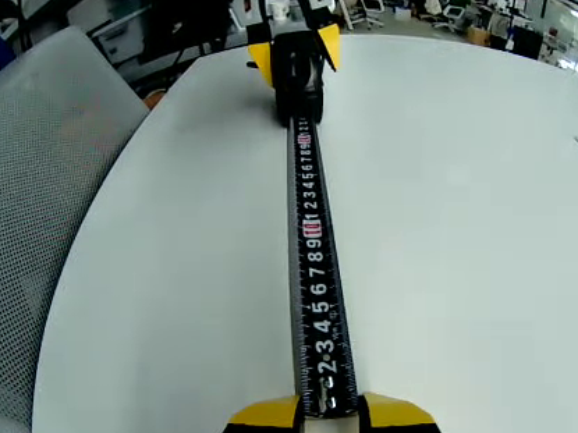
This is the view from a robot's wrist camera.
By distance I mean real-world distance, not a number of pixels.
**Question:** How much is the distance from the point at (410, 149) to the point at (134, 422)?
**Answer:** 28.0 cm

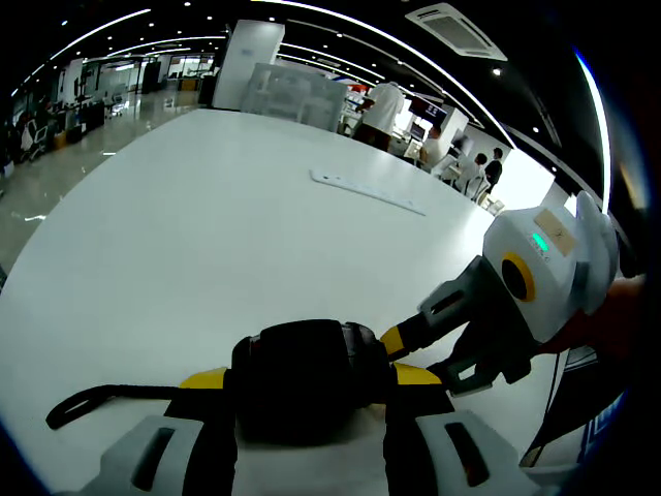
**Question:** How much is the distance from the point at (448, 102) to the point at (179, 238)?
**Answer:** 696.7 cm

